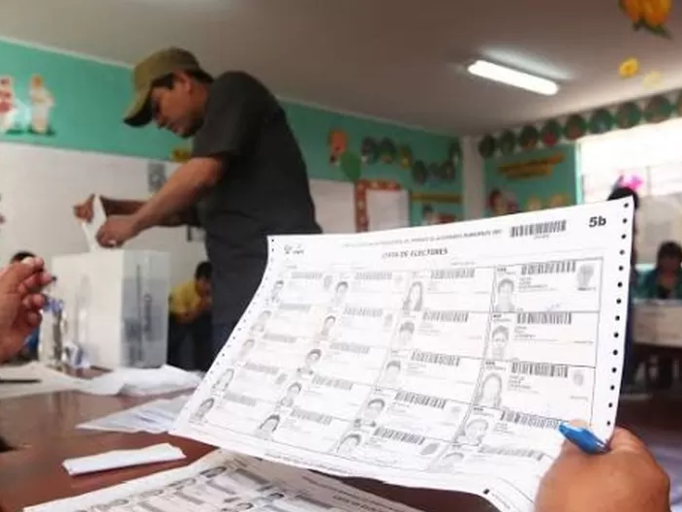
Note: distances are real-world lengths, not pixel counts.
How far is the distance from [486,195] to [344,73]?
9.01ft

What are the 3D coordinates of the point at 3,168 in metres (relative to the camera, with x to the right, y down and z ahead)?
(-1.95, -0.51, 3.66)

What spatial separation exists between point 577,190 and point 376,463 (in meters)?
6.16

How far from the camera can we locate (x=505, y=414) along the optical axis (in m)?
0.44

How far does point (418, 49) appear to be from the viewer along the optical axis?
13.6ft

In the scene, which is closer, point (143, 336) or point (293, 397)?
point (293, 397)

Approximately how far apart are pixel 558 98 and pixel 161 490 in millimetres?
5469

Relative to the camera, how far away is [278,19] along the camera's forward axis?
11.8 feet

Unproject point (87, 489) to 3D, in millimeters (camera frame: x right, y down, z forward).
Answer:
(-230, 212, 577)

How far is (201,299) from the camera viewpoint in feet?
14.3

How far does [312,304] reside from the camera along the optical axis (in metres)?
0.63

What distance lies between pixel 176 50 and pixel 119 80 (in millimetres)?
3002

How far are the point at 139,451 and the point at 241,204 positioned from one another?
2.61 feet

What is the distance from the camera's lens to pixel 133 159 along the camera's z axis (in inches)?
167

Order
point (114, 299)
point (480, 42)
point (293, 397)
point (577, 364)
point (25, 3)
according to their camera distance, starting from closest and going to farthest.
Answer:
point (577, 364) → point (293, 397) → point (114, 299) → point (25, 3) → point (480, 42)

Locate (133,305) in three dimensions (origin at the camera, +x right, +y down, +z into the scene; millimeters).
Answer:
(-512, 123, 1566)

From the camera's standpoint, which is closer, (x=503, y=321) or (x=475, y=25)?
(x=503, y=321)

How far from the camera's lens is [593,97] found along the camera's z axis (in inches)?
214

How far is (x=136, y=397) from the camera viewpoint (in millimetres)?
1128

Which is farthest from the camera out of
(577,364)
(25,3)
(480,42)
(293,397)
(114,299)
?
(480,42)

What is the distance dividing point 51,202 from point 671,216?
494 cm

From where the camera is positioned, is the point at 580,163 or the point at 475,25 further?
the point at 580,163

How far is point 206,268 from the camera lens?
438 centimetres
